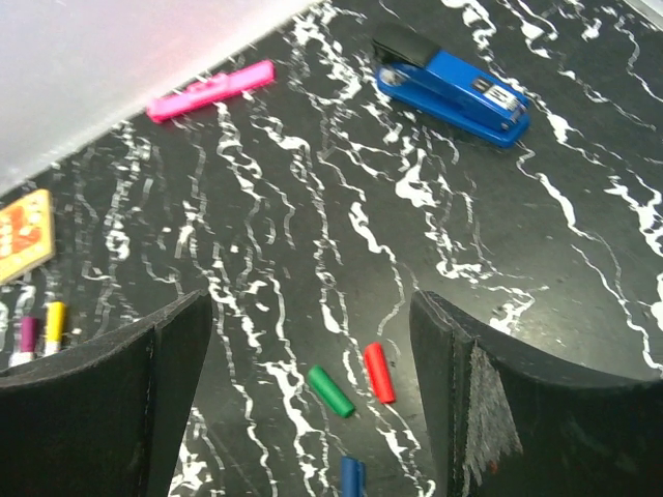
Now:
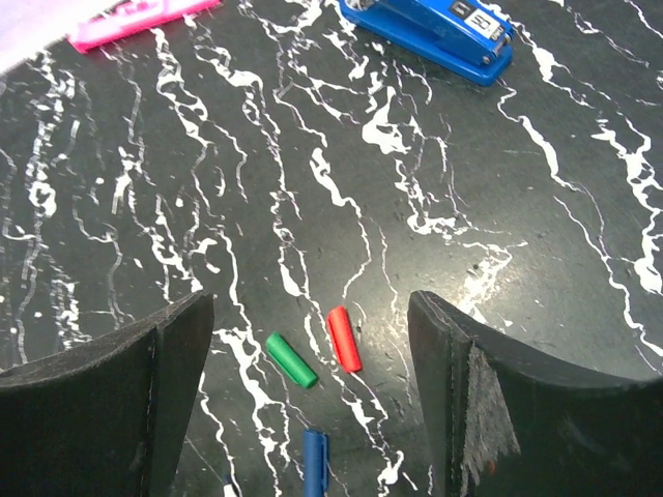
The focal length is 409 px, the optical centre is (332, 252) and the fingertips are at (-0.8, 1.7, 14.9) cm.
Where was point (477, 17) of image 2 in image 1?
[494, 91]
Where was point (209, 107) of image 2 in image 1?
[263, 167]
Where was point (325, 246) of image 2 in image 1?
[363, 289]
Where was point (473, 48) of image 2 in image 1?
[493, 116]
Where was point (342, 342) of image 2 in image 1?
[377, 375]
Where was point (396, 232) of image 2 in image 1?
[426, 276]
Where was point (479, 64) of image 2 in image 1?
[499, 130]
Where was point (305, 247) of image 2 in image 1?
[344, 289]
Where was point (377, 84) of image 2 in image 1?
[409, 147]
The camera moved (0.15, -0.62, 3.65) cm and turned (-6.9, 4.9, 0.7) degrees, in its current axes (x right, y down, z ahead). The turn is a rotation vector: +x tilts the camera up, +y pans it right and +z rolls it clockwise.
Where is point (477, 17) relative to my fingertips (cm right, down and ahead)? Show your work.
Same point in image 1: (494, 91)
Lens distortion: small, but there's too little parallax to triangulate reliably
Depth by eye: about 26.8 cm
Right of the camera: about 9.6 cm
Down from the camera: about -15.6 cm
From the fingertips = (right, down, depth) - fingertips = (9.6, -15.6, 26.8) - (-0.8, 1.7, 14.9) = (10.4, -17.3, 11.9) cm
Between the fingers? no
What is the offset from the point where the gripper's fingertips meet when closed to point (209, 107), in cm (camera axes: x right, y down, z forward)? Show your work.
Same point in image 1: (263, 167)
Lens distortion: small, but there's too little parallax to triangulate reliably
Depth by eye: about 35.4 cm
Right of the camera: about -10.7 cm
Down from the camera: about -12.7 cm
From the fingertips = (right, down, depth) - fingertips = (-10.7, -12.7, 35.4) - (-0.8, 1.7, 14.9) = (-9.9, -14.4, 20.5) cm
Between the fingers? no
